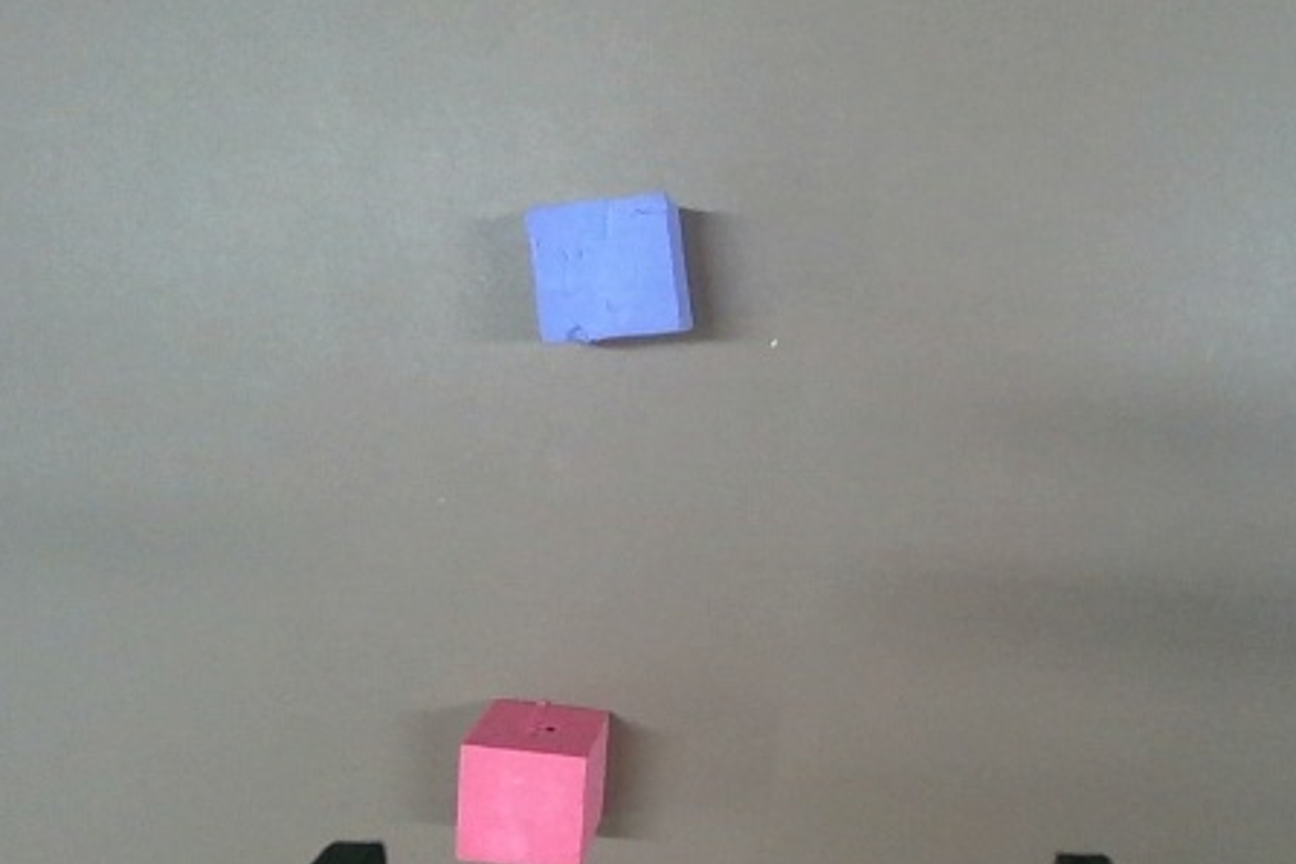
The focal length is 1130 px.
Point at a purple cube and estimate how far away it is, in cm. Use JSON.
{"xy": [610, 268], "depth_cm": 48.7}
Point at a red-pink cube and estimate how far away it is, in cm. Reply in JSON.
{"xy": [532, 787], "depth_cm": 52.8}
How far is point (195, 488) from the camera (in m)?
0.565
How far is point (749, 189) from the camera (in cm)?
53.8
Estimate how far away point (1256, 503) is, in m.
0.560
